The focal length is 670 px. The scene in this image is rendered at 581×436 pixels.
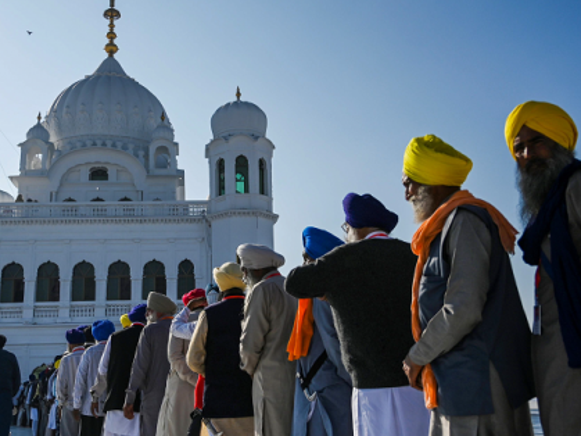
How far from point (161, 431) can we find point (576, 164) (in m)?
3.94

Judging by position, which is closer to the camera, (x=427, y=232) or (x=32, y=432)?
(x=427, y=232)

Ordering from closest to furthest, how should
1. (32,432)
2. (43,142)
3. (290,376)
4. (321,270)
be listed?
(321,270) < (290,376) < (32,432) < (43,142)

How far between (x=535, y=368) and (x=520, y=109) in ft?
3.34

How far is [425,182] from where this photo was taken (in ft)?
9.63

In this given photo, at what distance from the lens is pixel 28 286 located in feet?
79.4

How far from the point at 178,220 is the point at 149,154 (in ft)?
28.1

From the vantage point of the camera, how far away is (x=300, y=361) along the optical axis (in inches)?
147

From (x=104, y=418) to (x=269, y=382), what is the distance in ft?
10.5

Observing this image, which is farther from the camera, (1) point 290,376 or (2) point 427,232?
(1) point 290,376

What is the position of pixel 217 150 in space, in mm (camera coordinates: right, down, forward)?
(-2947, -2684, 26718)

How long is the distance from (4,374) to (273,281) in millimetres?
4430

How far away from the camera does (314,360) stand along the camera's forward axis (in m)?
3.64

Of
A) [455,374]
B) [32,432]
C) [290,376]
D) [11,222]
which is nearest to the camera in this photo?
[455,374]

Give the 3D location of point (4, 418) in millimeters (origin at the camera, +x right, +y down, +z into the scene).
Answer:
(-3089, 2167, 7084)

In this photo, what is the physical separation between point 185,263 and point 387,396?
74.6 ft

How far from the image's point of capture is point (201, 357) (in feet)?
14.6

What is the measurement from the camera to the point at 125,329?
20.4 feet

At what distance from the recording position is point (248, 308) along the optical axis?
4071mm

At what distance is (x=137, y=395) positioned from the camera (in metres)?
5.85

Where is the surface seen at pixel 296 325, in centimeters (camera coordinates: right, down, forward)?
(3, 60, 372)

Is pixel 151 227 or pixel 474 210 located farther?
pixel 151 227

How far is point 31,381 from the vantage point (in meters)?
16.8
